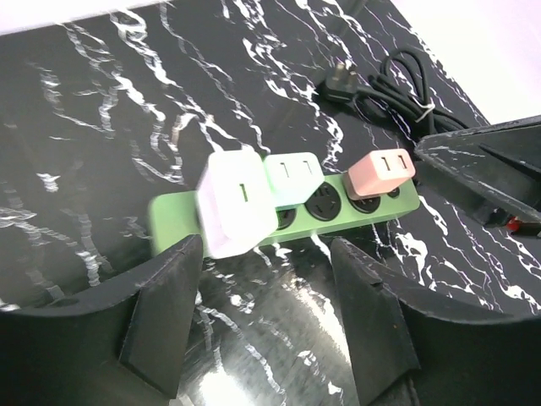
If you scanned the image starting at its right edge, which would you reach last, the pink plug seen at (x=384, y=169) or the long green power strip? the long green power strip
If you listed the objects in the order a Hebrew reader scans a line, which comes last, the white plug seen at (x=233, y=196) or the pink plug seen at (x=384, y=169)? the white plug
